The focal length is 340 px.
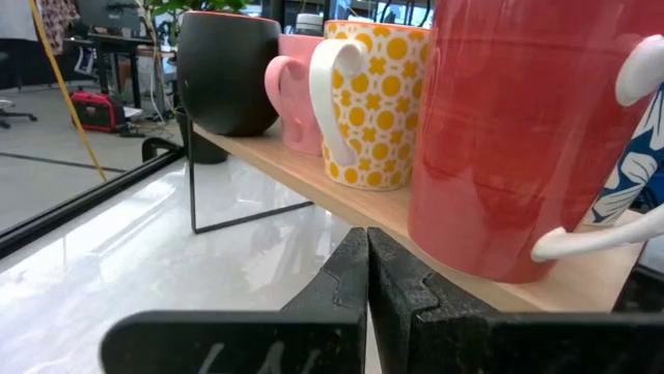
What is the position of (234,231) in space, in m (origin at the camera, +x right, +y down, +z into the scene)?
(-0.138, 0.056, 0.463)

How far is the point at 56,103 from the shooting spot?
15.562ft

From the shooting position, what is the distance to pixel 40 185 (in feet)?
8.164

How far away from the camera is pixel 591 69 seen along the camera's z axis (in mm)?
110

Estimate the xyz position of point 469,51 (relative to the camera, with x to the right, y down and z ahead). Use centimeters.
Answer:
(5.1, -5.2, 12.6)

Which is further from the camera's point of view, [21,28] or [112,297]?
[21,28]

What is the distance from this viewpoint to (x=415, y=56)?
0.195 m

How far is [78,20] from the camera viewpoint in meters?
3.775

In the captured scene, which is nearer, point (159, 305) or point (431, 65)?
point (431, 65)

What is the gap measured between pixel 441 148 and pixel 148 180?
0.574m

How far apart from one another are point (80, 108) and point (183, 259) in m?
4.309

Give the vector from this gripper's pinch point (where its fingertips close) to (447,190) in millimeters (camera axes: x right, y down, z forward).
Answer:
(41, -19, 42)

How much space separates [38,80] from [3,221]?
3.655 m

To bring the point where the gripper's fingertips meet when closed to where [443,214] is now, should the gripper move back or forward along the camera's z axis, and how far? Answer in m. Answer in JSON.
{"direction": "forward", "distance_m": 0.047}

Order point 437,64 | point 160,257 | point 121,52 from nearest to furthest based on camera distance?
point 437,64, point 160,257, point 121,52

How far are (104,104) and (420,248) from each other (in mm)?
4405

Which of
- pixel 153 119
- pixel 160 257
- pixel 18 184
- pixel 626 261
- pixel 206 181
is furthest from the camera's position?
pixel 153 119

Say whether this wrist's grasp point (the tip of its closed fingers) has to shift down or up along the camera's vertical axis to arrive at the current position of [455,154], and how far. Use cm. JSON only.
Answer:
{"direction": "up", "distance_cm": 3.4}

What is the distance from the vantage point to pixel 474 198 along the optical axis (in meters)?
0.144

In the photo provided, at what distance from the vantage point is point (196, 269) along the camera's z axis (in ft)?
1.227

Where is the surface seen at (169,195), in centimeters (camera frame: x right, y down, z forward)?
(-26.6, 0.9, 53.8)

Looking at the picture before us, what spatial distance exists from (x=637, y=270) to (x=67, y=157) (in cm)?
387.4

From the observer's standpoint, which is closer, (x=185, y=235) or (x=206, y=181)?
(x=185, y=235)

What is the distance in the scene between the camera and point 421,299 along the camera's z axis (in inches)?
2.45

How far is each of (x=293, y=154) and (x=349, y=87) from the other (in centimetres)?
10.4

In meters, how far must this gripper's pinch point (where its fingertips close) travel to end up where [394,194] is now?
0.128

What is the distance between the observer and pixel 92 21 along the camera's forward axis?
3707mm
